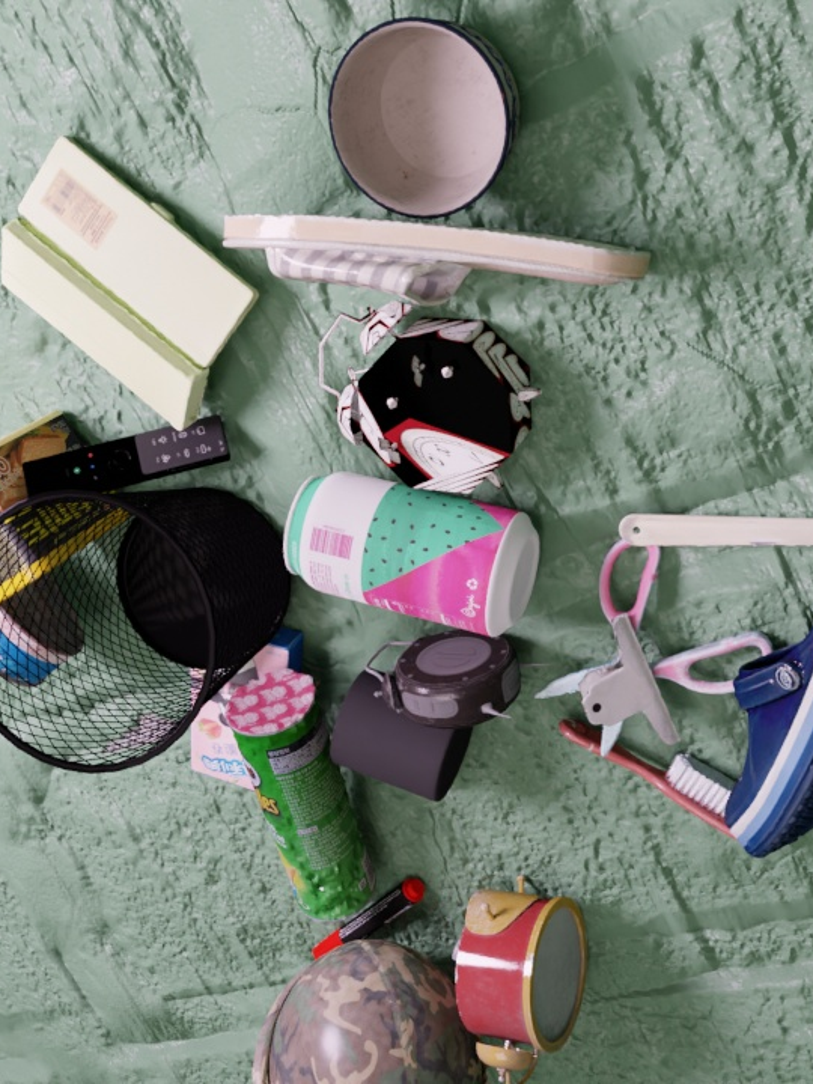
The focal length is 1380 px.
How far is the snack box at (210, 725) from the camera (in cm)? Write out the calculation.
Edge pixels: (287, 627), (228, 784)
Actual size across the line of sight ≈ 13.8 cm
Apparent size = √((287 - 228)² + (784 - 627)²) = 168 px
Distance = focal length · actual size / apparent size = 1380 · 13.8 / 168 = 113.4 cm
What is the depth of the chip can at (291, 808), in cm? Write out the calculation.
Edge pixels: (259, 669), (339, 920)
Actual size across the line of sight ≈ 21.1 cm
Apparent size = √((339 - 259)² + (920 - 669)²) = 263 px
Distance = focal length · actual size / apparent size = 1380 · 21.1 / 263 = 110.7 cm
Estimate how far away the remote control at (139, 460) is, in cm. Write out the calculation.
Edge pixels: (26, 486), (226, 437)
Actual size across the line of sight ≈ 15.2 cm
Apparent size = √((226 - 26)² + (486 - 437)²) = 206 px
Distance = focal length · actual size / apparent size = 1380 · 15.2 / 206 = 101.8 cm
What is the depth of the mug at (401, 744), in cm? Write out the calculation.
Edge pixels: (338, 709), (459, 769)
Actual size across the line of sight ≈ 10.5 cm
Apparent size = √((459 - 338)² + (769 - 709)²) = 135 px
Distance = focal length · actual size / apparent size = 1380 · 10.5 / 135 = 107.3 cm
